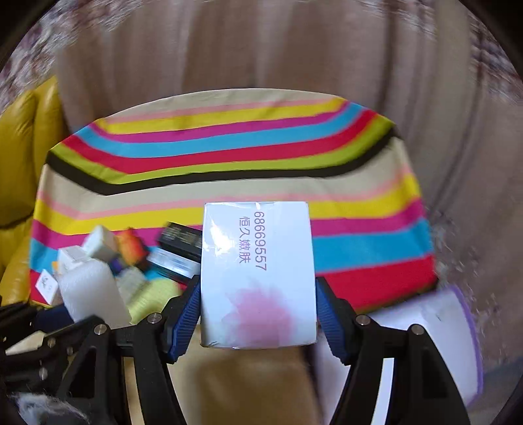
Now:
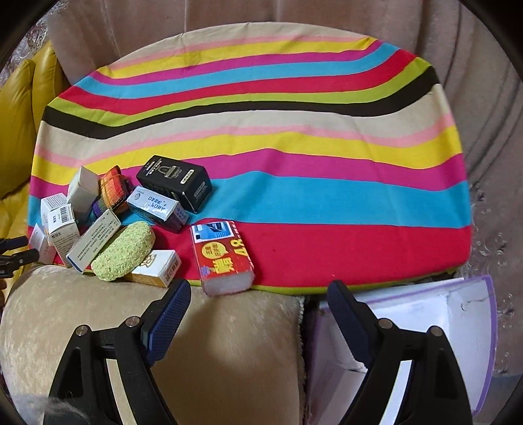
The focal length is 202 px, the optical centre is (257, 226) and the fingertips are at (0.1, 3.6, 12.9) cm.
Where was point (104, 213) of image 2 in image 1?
[129, 270]
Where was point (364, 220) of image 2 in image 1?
[340, 267]
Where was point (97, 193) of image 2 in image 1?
[116, 250]
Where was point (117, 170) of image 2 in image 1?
[132, 230]
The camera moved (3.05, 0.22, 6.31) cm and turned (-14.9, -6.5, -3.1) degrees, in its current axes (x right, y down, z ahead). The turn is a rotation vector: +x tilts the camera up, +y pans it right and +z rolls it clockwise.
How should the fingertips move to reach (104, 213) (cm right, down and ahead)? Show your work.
Same point in image 1: (129, 270)
Lens distortion: too large to triangulate
Depth ≈ 16.9 cm
Right of the camera ≈ -16.3 cm
Down from the camera ≈ -1.3 cm
From the fingertips = (right, down, depth) − fingertips = (-16.3, -1.3, 16.9) − (0.1, 3.6, 12.9) = (-16.4, -4.9, 4.0) cm
Between the fingers? no
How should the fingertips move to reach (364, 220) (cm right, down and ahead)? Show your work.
Same point in image 1: (340, 267)
Lens distortion: too large to triangulate
Depth ≈ 20.0 cm
Right of the camera ≈ 11.8 cm
Down from the camera ≈ -0.6 cm
From the fingertips = (right, down, depth) − fingertips = (11.8, -0.6, 20.0) − (0.1, 3.6, 12.9) = (11.7, -4.2, 7.1) cm
Between the fingers? no
